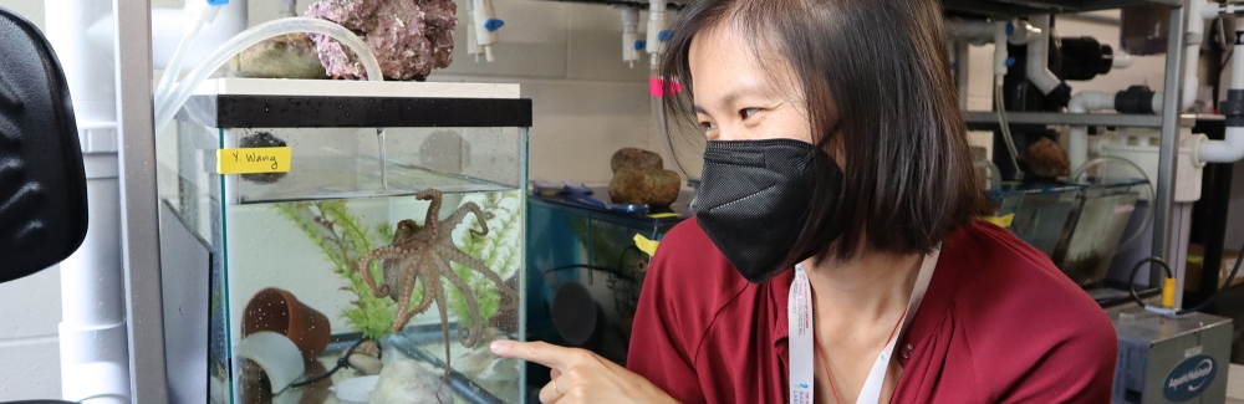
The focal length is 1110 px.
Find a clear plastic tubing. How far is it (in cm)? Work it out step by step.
Pixel: (253, 40)
Edges: (156, 107), (352, 32)
Size in the image = sqrt((352 - 156)^2 + (107 - 32)^2) = 210 px
Physical size ≈ 19.6 cm
Depth = focal length * physical size / size in the image = 1110 * 19.6 / 210 = 103.6 cm
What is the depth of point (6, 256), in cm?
93.1
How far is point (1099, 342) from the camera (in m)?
0.984
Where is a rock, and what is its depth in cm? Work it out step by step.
Pixel: (281, 59)
Edges: (232, 61), (319, 57)
Size in the image = sqrt((319 - 232)^2 + (61 - 57)^2) = 87 px
Physical size ≈ 8.4 cm
Depth = focal length * physical size / size in the image = 1110 * 8.4 / 87 = 107.2 cm
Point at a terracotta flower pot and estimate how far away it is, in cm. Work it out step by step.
Pixel: (287, 320)
Edges: (246, 303), (327, 338)
Size in the image = sqrt((327 - 246)^2 + (338 - 303)^2) = 88 px
Physical size ≈ 8.2 cm
Depth = focal length * physical size / size in the image = 1110 * 8.2 / 88 = 103.4 cm
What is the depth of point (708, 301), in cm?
110.9
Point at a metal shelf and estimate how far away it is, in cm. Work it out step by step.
Pixel: (1070, 118)
Edges: (963, 118), (1194, 121)
Size in the image = sqrt((1194 - 963)^2 + (121 - 118)^2) = 231 px
Physical size ≈ 42.4 cm
Depth = focal length * physical size / size in the image = 1110 * 42.4 / 231 = 203.7 cm
